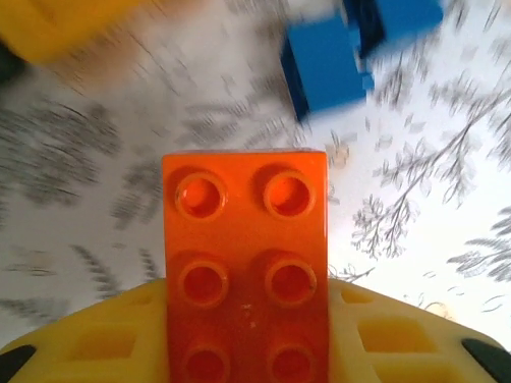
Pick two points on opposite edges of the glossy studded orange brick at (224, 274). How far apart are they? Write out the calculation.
Real size ~ 3.1 cm
Edge pixels: (167, 275), (326, 273)
Size in pixels = sqrt((326 - 167)**2 + (275 - 273)**2) = 159 px
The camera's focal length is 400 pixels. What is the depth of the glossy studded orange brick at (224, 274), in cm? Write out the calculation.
Depth = focal length * real size / size in pixels = 400 * 3.1 / 159 = 7.8 cm
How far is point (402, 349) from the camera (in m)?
0.071
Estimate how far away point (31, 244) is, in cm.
16.1
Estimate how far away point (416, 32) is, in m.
0.132
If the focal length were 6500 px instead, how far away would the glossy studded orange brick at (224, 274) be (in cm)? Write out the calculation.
Depth = focal length * real size / size in pixels = 6500 * 3.1 / 159 = 126.7 cm
